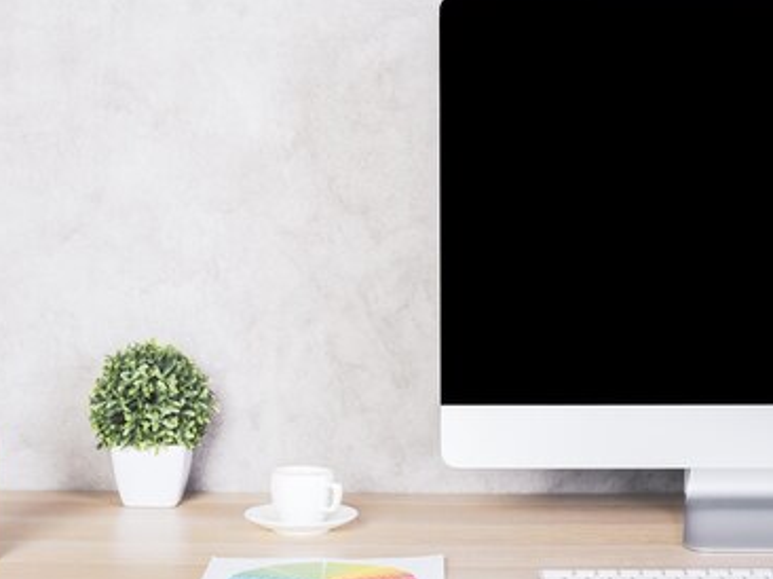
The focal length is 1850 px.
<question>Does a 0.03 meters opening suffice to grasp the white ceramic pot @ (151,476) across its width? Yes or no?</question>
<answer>No</answer>
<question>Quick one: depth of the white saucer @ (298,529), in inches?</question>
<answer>64.9 inches</answer>
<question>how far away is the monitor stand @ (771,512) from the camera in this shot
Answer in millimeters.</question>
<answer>1646 millimeters</answer>
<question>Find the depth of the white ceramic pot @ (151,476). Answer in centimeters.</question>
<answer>175.2 centimeters</answer>
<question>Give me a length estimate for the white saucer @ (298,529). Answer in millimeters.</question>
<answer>102 millimeters</answer>
